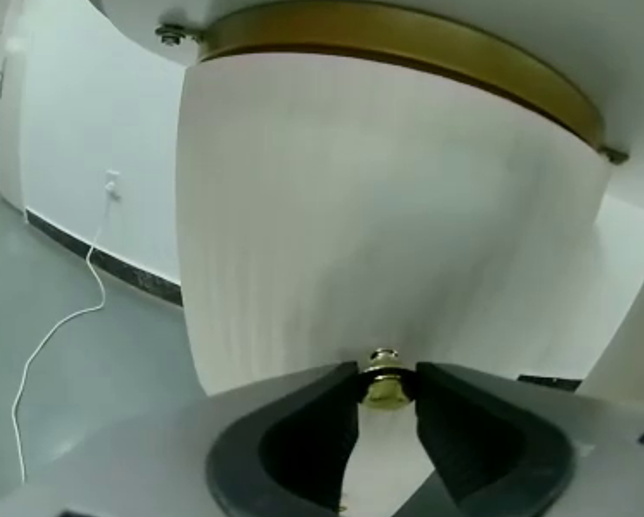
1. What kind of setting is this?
It is an indoor space with white walls and a smooth grey floor.
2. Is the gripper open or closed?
Closed around a small brass-coloured piece.
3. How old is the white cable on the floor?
I can't tell the cable's age from the photo.
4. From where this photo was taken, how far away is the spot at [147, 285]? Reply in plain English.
The spot at [147, 285] appears at a camera distance of 108.8 centimeters.
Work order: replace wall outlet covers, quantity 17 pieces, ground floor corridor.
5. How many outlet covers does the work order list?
17 pieces
